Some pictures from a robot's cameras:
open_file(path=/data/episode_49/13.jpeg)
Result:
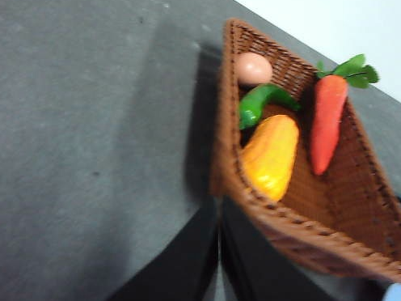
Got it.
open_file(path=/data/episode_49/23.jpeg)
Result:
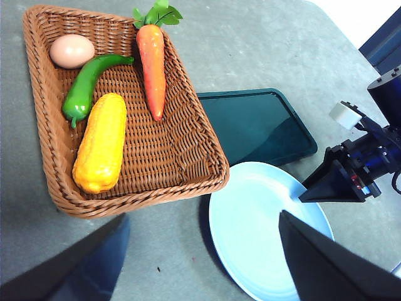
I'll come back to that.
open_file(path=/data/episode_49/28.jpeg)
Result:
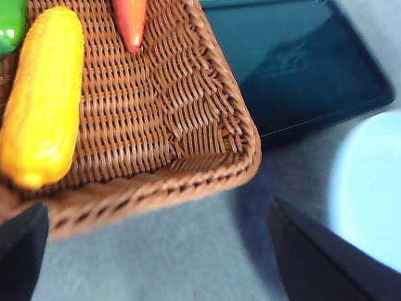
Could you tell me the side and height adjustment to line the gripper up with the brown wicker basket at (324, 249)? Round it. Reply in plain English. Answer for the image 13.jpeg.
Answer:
Move 0.07 metres to the right and 0.10 metres down.
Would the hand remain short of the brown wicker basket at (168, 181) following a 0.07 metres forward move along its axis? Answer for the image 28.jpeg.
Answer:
Yes
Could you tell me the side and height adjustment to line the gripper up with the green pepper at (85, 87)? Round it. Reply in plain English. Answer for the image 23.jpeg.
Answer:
Just 0.15 metres to the left and 0.02 metres up.
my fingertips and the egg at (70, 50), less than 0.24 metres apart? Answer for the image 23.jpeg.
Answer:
No
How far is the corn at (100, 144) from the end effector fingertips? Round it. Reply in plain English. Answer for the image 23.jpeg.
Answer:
0.22 metres from the fingertips.
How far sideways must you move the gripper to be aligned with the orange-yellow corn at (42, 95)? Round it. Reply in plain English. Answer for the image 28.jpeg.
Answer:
Probably 0.07 metres to the left.
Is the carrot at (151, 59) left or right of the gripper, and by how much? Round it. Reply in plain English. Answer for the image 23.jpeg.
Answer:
0.08 metres to the left, roughly.
